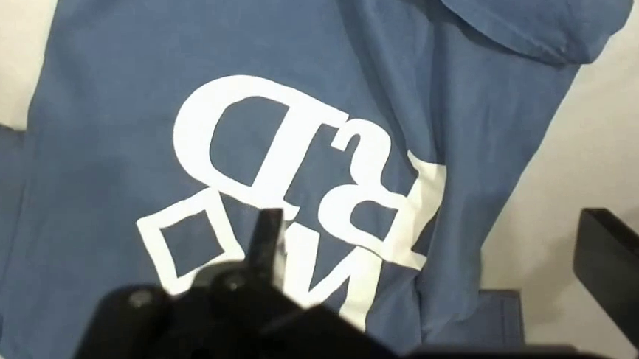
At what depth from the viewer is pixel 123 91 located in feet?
1.420

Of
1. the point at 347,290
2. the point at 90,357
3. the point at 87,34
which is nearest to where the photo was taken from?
the point at 90,357

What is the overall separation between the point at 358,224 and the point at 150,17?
0.240 meters

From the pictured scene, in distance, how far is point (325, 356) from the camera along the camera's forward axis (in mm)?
87

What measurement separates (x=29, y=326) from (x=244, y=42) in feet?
1.071

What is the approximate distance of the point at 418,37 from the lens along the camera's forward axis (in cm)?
42.4

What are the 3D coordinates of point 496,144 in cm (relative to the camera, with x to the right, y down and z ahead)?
(15.0, -3.0, 45.7)

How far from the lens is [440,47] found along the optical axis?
0.426 meters

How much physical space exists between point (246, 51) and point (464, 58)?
17.4cm

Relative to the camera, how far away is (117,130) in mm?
442

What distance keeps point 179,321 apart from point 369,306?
405 millimetres

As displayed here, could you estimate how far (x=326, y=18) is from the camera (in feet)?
1.369

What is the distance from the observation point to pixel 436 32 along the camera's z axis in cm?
42.2

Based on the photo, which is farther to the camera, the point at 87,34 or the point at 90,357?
the point at 87,34

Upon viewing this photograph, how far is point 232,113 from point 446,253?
22.6cm

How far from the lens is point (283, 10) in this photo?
41.5cm

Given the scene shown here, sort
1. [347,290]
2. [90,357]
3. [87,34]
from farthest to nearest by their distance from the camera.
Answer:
[347,290], [87,34], [90,357]

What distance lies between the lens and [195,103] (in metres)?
0.436

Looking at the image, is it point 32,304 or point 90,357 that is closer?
point 90,357

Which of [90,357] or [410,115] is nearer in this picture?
[90,357]

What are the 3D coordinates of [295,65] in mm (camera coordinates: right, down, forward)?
(-19, -92, 429)

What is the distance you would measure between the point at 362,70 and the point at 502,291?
9.74 inches

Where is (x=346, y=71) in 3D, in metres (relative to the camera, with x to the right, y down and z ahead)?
(0.022, -0.087, 0.432)
